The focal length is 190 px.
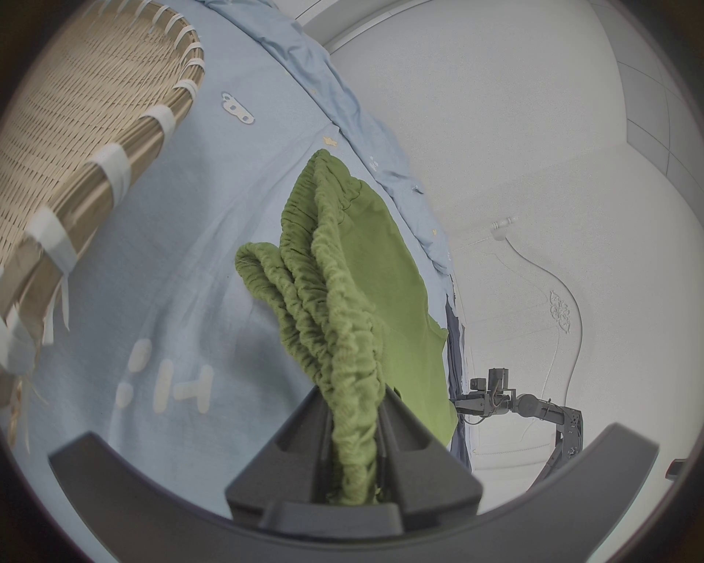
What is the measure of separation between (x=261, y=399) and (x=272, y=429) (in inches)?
0.91

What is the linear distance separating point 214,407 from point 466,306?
1.182m

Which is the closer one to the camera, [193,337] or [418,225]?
[193,337]

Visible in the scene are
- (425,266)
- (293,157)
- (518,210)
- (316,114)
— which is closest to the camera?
(293,157)

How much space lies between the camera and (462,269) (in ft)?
3.690

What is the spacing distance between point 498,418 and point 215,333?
1.081 metres

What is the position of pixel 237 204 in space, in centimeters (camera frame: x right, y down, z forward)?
(-8.7, -5.9, 12.6)

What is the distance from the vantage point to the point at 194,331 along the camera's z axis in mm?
82

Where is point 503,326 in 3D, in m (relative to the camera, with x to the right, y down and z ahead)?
(0.782, 0.231, 0.807)

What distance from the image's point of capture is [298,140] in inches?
8.71

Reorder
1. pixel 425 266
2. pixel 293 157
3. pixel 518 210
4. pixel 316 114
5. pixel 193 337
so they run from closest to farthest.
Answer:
pixel 193 337
pixel 293 157
pixel 316 114
pixel 425 266
pixel 518 210

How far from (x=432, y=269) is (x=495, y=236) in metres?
0.781

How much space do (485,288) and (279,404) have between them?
1.193 m

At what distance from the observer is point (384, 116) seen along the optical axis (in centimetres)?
107.5

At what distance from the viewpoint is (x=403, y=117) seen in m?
1.062

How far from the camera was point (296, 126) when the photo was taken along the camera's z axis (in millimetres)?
228

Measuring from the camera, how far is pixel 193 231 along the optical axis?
9.4 centimetres

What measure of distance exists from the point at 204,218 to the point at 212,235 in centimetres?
1.3

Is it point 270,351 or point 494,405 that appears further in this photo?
point 494,405

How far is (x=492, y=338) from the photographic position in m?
0.816

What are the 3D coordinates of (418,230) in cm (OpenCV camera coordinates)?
(23.0, -17.8, 62.6)

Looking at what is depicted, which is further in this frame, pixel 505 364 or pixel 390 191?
pixel 505 364

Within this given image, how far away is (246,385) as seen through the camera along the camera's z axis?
96 millimetres
